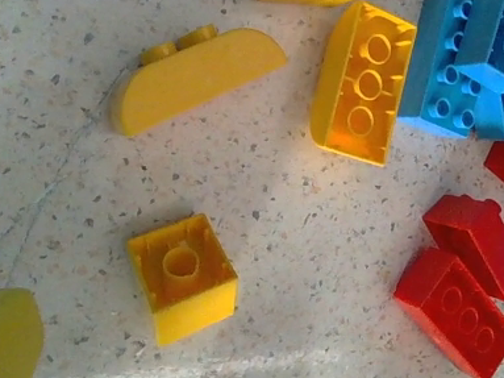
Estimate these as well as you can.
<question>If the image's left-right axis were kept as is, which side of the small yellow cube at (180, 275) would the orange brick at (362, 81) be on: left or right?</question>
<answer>right</answer>
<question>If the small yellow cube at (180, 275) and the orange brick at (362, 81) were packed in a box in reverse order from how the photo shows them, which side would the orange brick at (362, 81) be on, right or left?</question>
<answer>left</answer>
